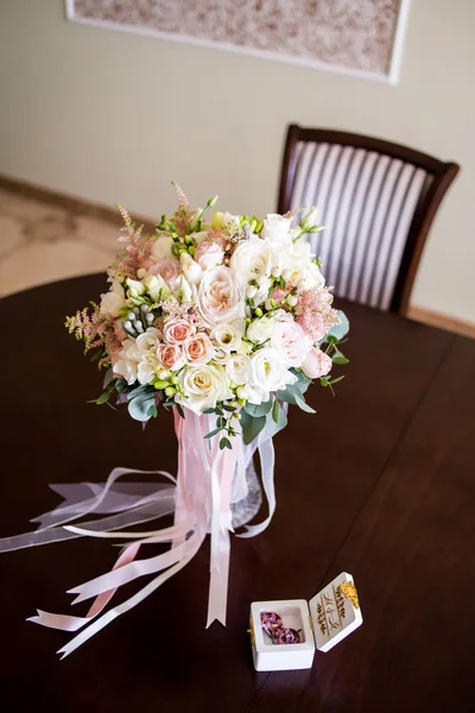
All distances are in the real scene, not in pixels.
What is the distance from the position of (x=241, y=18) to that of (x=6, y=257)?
1636 mm

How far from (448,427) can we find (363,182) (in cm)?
79

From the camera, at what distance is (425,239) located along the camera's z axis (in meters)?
1.89

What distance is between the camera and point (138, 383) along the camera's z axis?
3.46 ft

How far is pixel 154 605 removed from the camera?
3.78ft

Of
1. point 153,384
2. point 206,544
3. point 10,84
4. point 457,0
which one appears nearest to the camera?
point 153,384

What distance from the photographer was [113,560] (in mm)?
1218

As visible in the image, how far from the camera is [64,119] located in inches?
149

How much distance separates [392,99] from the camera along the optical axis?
285 centimetres

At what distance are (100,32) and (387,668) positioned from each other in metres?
3.19

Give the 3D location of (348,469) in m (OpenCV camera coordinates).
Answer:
(0.22, 0.22, 1.39)

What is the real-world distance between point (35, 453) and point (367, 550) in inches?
25.9

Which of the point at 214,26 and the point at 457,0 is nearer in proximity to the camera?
the point at 457,0

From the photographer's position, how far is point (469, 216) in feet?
9.55

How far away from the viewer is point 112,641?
1.09 meters

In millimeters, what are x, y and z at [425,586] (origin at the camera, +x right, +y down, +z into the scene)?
(316, 385, 1196)

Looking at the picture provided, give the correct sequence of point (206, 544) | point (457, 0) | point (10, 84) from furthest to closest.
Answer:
point (10, 84)
point (457, 0)
point (206, 544)

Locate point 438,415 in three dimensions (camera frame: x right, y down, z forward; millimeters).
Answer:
(430, 126, 1525)

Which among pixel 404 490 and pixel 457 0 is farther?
pixel 457 0

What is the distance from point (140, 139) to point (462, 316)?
1801 mm

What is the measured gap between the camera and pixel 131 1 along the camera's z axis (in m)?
3.21

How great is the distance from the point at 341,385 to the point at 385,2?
1764 millimetres

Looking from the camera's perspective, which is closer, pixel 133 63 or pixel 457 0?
pixel 457 0
